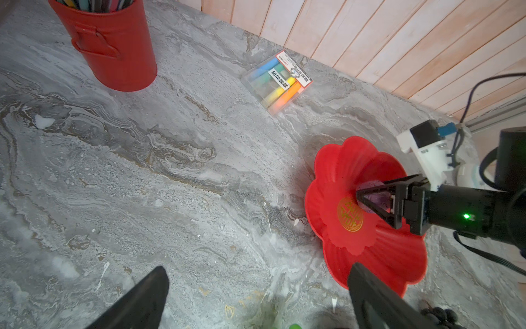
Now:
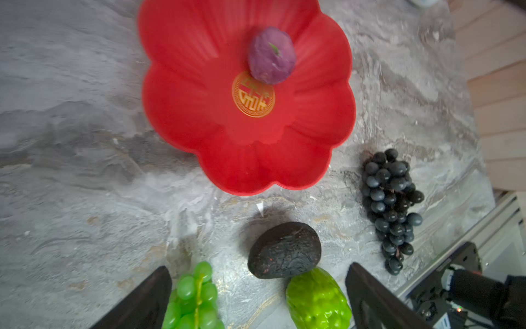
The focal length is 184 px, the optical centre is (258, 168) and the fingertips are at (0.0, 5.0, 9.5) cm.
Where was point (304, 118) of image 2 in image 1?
[380, 247]
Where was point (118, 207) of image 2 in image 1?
[249, 247]
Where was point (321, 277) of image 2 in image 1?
out of view
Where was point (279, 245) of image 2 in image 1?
out of view
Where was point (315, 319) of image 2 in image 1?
out of view
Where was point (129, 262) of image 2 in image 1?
[238, 293]
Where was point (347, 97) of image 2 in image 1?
[420, 249]
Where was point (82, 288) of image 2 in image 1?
[205, 295]
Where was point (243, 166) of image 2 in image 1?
[334, 261]
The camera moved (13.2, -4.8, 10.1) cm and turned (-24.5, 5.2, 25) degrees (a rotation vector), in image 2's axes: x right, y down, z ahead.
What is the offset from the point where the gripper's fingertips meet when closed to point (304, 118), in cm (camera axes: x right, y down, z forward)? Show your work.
Same point in image 1: (380, 247)
Lens distortion: small
Without the rotation = (380, 247) rotated by (24.5, -5.2, -25) degrees = (358, 115)
Shift in x = 358 - 304 = 54 px
Pixels from centre = 358 - 258 = 100 px
Depth = (focal length · move right - pixels from centre · move ahead) / shift = (184 · 13.2 - 100 · 10.1) / 54 = (2428.8 - 1010) / 54 = 1418.8 / 54 = 26.3 cm
Right of the camera ≈ 6.6 cm
Down from the camera ≈ -6.6 cm
Offset = (right, down, depth) - fingertips = (6.6, -6.6, 26.3) - (0.0, 5.0, 9.5) = (6.6, -11.6, 16.8) cm
Between the fingers? no
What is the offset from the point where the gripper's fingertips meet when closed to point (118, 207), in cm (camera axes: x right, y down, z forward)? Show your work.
Same point in image 1: (249, 247)
Lens distortion: small
Without the rotation = (249, 247) rotated by (24.5, -5.2, -25) degrees = (249, 166)
Shift in x = 249 - 118 = 131 px
Pixels from centre = 249 - 258 = -9 px
Depth = (focal length · move right - pixels from centre · move ahead) / shift = (184 · 13.2 - (-9) · 10.1) / 131 = (2428.8 - (-90.9)) / 131 = 2519.7 / 131 = 19.2 cm
Right of the camera ≈ -14.6 cm
Down from the camera ≈ 3.8 cm
Offset = (right, down, depth) - fingertips = (-14.6, 3.8, 19.2) - (0.0, 5.0, 9.5) = (-14.6, -1.2, 9.7) cm
Between the fingers? no
